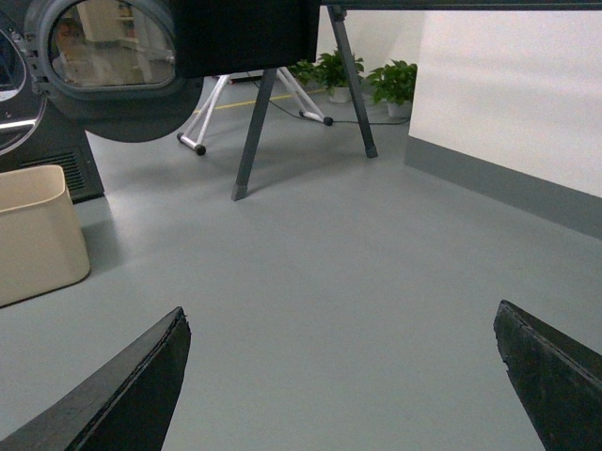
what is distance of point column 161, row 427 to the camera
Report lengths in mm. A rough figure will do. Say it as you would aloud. eighty-five millimetres
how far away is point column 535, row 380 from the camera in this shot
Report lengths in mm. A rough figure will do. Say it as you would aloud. eighty-three millimetres
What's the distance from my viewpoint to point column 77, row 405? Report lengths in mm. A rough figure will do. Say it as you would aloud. sixty-six millimetres
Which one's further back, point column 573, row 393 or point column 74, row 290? point column 74, row 290
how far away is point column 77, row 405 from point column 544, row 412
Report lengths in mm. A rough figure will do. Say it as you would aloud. ninety-five millimetres
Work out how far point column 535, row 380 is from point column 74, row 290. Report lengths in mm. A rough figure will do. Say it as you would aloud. one thousand twenty-eight millimetres
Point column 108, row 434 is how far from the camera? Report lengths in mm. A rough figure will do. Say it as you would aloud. sixty-six millimetres
